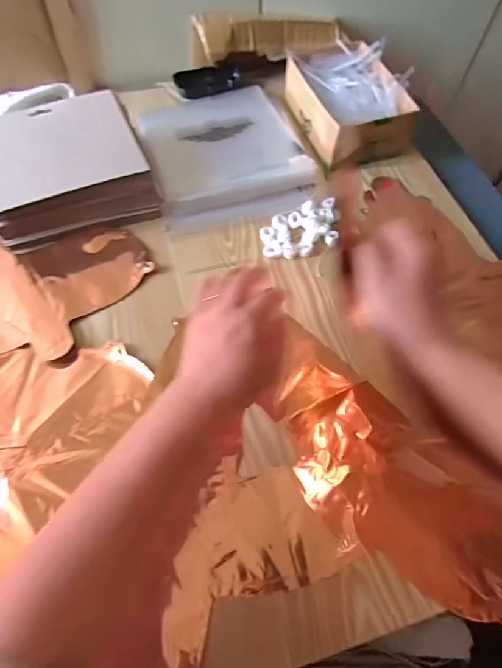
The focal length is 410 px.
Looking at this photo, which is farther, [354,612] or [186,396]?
[354,612]

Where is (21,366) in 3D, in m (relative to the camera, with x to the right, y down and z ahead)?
(-0.249, 0.035, 0.445)

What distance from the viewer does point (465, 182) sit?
2.152 feet

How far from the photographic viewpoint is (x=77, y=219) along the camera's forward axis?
1.685 feet

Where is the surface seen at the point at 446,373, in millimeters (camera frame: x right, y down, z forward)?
(129, 26, 271)

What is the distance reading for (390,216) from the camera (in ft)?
1.835

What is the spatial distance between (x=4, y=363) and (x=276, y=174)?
1.379 feet

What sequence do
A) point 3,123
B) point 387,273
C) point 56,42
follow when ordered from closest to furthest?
point 387,273
point 3,123
point 56,42

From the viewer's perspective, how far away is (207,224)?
1.783 feet

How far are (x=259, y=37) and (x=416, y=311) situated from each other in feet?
2.007

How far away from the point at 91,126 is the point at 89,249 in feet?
0.524

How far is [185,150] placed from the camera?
1.956ft

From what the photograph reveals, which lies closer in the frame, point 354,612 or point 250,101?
point 354,612

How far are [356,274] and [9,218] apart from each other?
0.410 m

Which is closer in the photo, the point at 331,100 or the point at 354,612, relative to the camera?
the point at 354,612

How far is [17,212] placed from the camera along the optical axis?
0.478 m

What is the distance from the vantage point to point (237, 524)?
0.378 meters

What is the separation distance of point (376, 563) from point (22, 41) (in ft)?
2.700

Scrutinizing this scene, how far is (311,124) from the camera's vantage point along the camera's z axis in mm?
610

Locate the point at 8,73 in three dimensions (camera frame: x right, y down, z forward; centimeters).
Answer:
(-38.4, -41.4, 64.9)

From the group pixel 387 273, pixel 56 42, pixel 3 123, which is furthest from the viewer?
pixel 56 42

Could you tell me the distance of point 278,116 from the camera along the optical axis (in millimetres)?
645

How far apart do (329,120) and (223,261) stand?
24.6 centimetres
